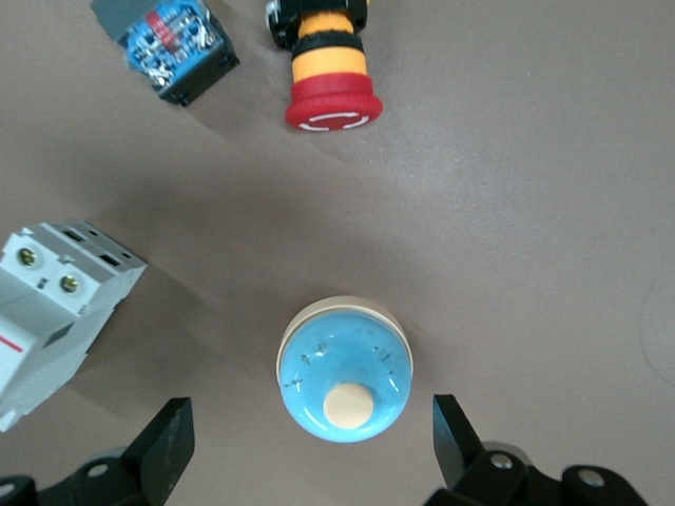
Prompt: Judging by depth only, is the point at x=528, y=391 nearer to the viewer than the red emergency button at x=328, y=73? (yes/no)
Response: no

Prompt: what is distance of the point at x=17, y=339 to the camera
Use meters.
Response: Estimated at 0.131 meters.

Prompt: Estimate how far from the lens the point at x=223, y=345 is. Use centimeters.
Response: The point at x=223, y=345 sits about 19.9 centimeters away.

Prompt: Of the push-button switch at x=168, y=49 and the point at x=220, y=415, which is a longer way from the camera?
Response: That would be the point at x=220, y=415.

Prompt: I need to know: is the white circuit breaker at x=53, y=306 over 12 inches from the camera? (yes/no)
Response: no

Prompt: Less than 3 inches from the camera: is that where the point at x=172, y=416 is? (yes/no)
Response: no

